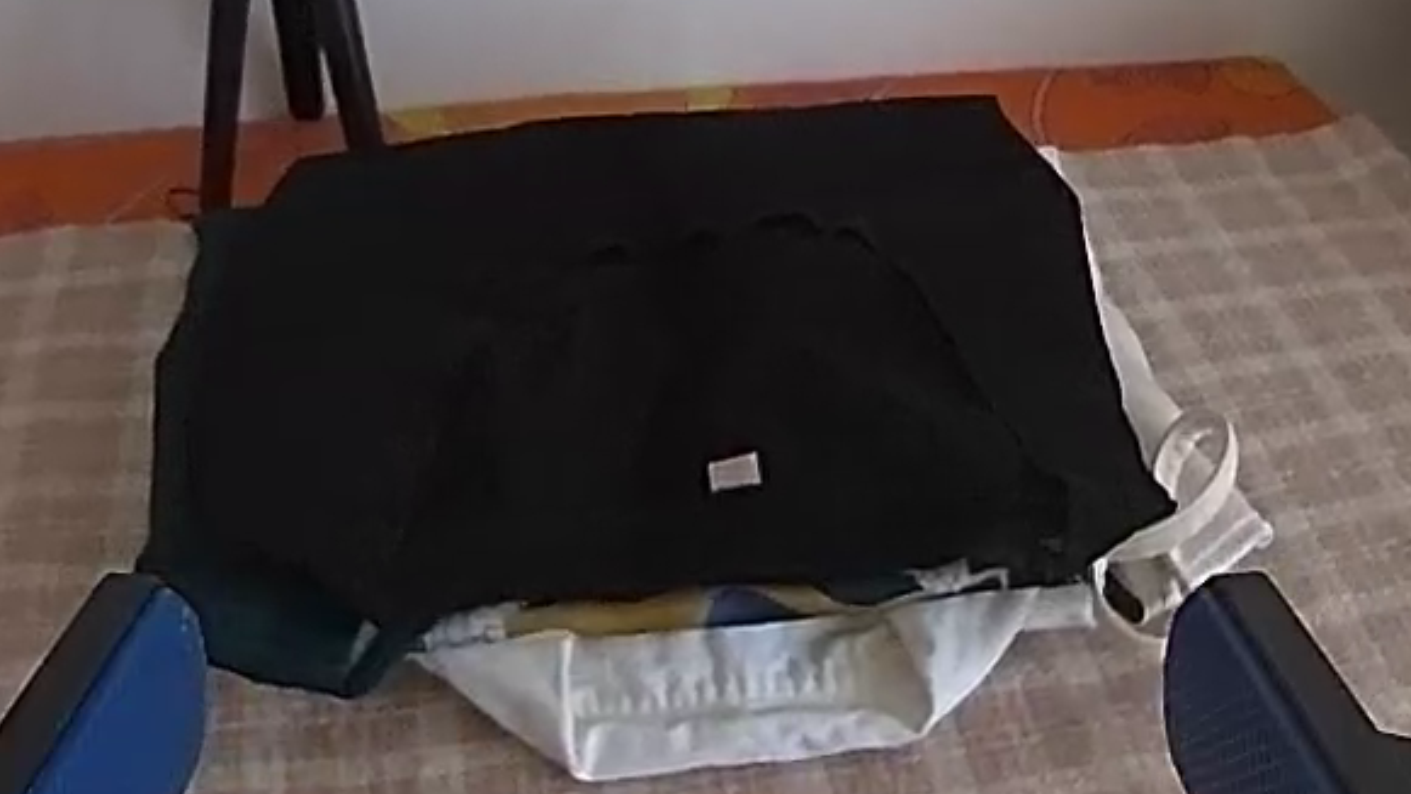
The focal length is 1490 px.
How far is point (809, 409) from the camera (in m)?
0.396
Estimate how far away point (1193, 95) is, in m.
0.708
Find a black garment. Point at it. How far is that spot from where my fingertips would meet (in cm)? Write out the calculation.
Where the fingertips would meet: at (700, 596), depth ≈ 12.9 cm
Black garment: at (654, 346), depth ≈ 41.4 cm
Ahead = object depth - fingertip depth = 41.4 - 12.9 = 28.5 cm
Right of the fingertips ≈ -1.1 cm
Down from the fingertips ≈ 0.8 cm
Straight-line distance = √(ahead² + right² + down²) = √(28.5² + (-1.1)² + 0.8²) = 28.5 cm
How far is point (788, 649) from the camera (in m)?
0.387
